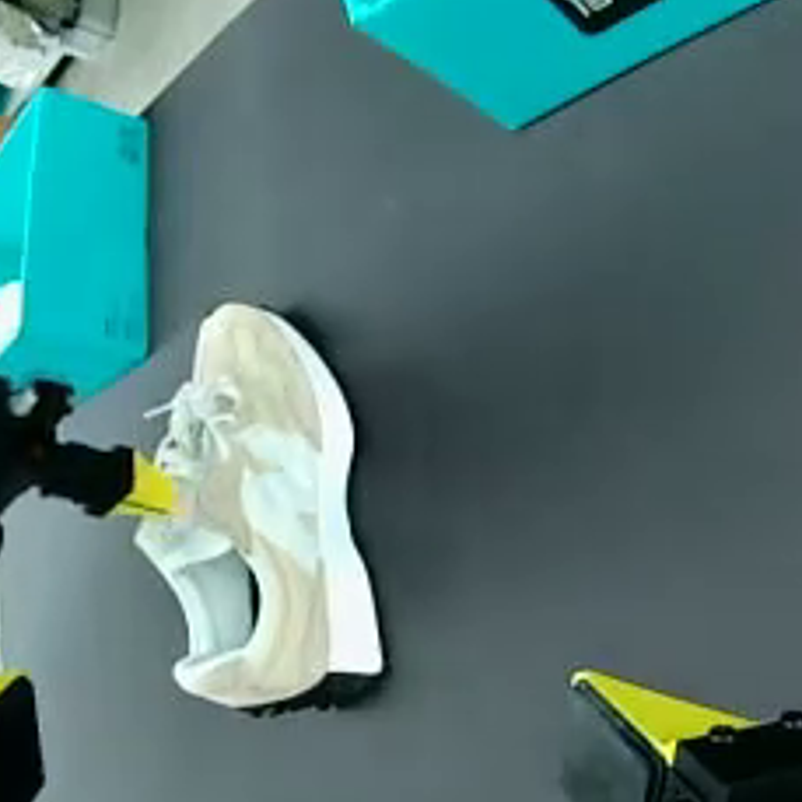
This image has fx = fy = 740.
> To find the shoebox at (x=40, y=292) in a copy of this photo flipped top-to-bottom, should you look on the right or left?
left
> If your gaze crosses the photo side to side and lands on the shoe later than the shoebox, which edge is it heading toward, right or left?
right
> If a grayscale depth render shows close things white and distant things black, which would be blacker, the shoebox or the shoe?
the shoebox
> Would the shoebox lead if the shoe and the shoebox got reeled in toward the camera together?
no
